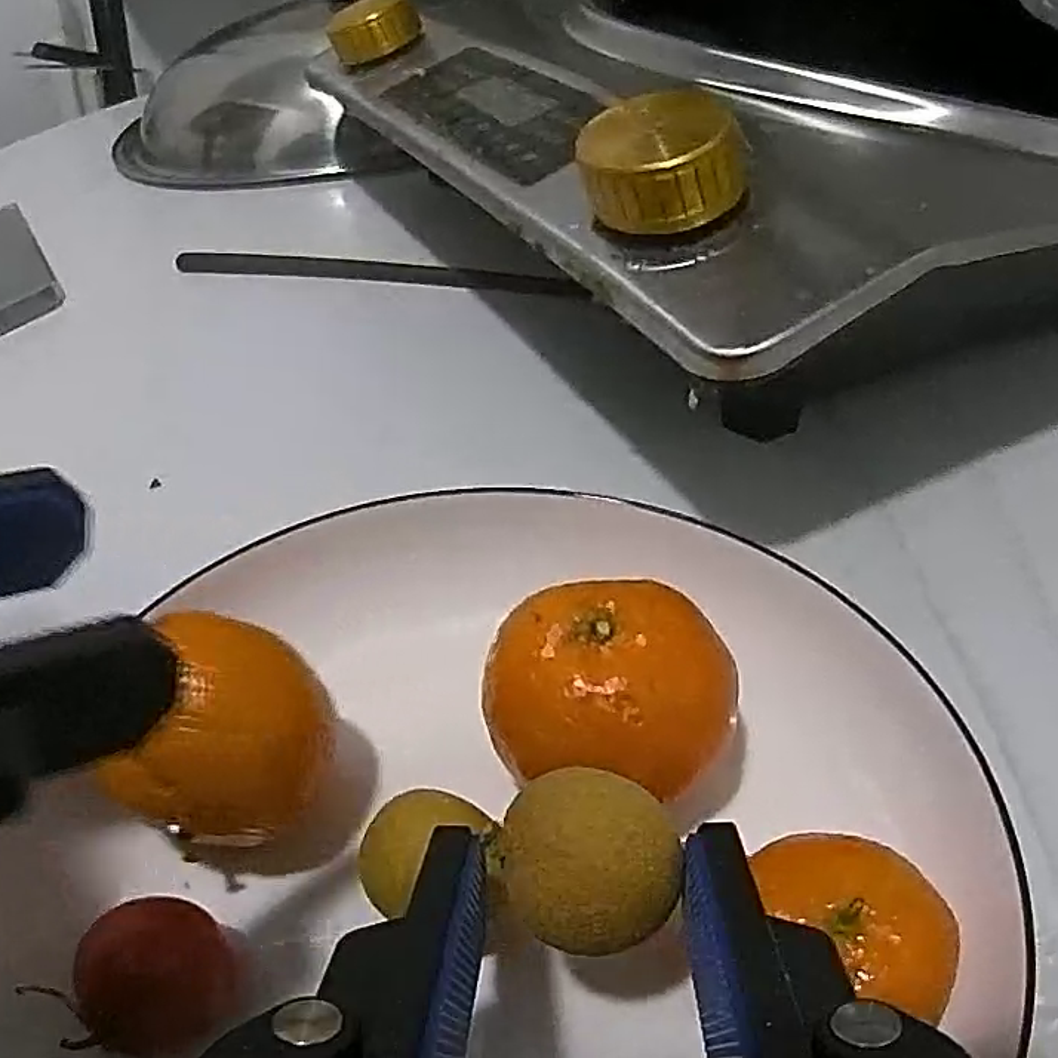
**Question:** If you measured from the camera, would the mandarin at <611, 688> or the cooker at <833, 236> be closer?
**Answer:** mandarin

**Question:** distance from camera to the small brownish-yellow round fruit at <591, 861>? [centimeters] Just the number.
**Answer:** 11.3

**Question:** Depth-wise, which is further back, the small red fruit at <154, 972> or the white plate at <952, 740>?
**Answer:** white plate

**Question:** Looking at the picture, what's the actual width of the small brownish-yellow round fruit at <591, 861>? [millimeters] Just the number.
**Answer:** 23

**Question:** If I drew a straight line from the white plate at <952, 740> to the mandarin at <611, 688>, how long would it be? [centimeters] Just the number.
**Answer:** 6.2

